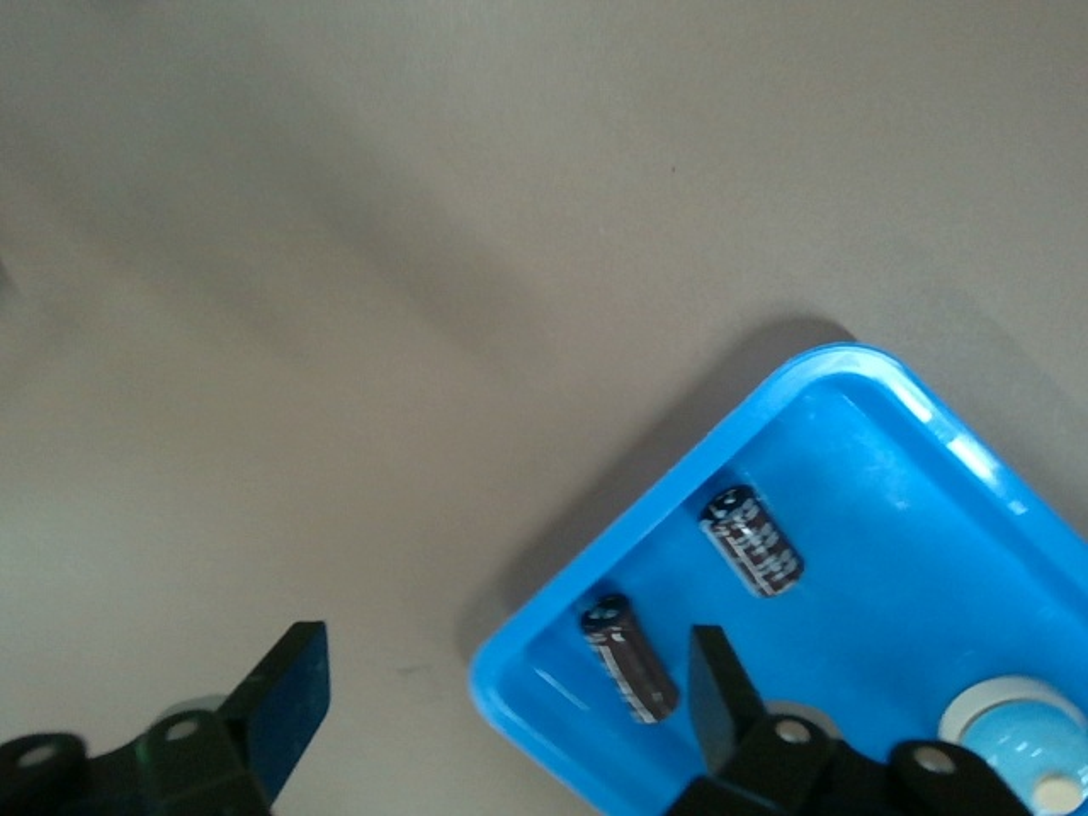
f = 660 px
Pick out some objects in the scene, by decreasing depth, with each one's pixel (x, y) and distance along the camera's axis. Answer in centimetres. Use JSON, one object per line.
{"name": "blue plastic tray", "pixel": [934, 572], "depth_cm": 32.2}
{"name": "black battery", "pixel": [611, 626], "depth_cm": 31.9}
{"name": "black battery", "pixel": [735, 521], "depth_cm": 29.3}

